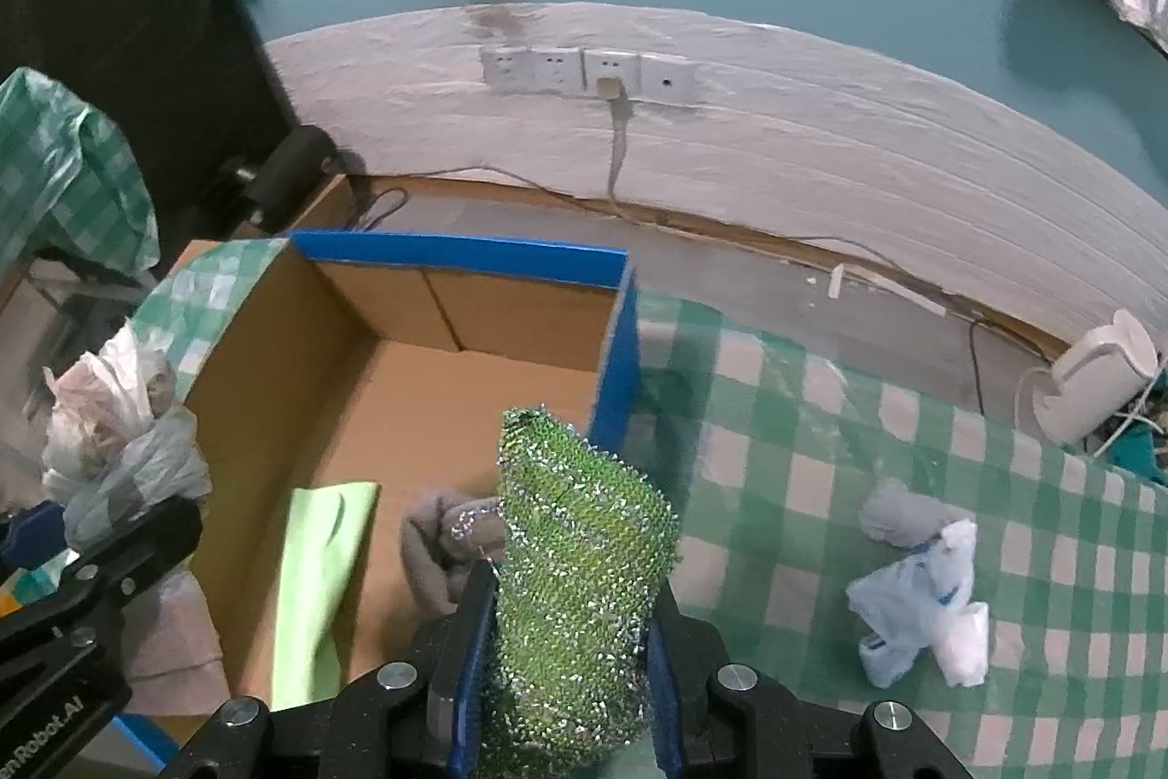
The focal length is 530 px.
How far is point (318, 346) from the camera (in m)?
0.343
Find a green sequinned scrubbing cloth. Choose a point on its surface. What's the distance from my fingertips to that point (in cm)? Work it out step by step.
Where the fingertips would meet: pixel (570, 592), depth ≈ 12.9 cm
Green sequinned scrubbing cloth: pixel (590, 531), depth ≈ 9.5 cm
Forward = object depth − fingertip depth = 9.5 − 12.9 = -3.4 cm
Right of the fingertips ≈ 0.3 cm
Down from the fingertips ≈ -2.1 cm
Distance = √(forward² + right² + down²) = √((-3.4)² + 0.3² + (-2.1)²) = 4.0 cm
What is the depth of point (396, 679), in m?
0.076
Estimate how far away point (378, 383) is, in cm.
36.2
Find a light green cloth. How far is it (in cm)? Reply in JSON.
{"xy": [329, 519], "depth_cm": 31.0}
